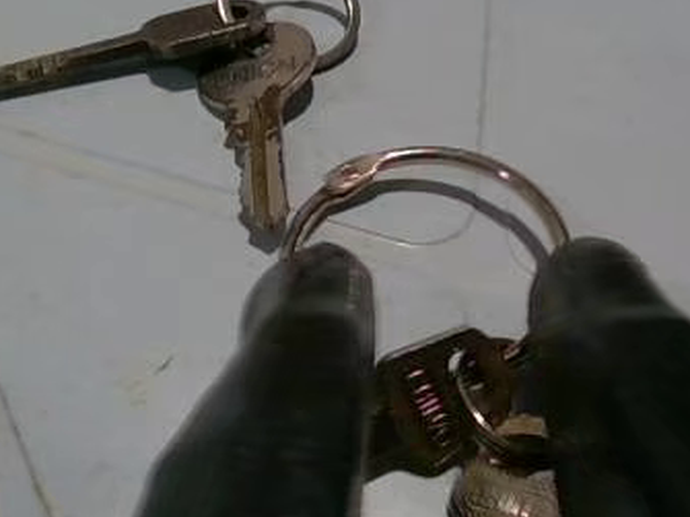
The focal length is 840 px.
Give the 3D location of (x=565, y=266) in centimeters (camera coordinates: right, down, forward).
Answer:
(2.7, 0.1, 10.3)

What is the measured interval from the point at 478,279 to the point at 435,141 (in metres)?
0.028

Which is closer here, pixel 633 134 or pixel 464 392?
pixel 464 392

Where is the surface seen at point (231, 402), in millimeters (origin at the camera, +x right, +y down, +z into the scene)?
(-11, 14, 81)

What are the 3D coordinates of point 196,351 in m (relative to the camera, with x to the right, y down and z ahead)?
(-0.019, 0.012, 0.106)

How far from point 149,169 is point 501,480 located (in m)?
0.068

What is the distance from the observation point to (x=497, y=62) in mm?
146

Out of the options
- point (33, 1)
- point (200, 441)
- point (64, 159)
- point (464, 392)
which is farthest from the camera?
point (33, 1)

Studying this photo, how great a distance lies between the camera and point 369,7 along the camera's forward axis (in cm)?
15.5

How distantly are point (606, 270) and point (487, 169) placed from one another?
33 mm

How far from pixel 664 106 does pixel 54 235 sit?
0.101 m

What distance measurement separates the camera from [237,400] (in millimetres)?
81

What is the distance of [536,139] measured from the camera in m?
0.133

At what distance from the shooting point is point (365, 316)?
97 millimetres

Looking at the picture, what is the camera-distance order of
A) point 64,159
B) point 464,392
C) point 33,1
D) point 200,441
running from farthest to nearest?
1. point 33,1
2. point 64,159
3. point 464,392
4. point 200,441

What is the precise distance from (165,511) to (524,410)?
0.055 meters

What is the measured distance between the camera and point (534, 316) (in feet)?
0.358

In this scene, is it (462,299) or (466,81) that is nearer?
(462,299)

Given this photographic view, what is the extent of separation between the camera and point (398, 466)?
100 millimetres

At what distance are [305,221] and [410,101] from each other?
0.032m

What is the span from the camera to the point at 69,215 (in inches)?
4.71

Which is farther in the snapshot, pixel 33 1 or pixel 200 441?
pixel 33 1

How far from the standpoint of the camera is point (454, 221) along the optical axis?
0.398ft
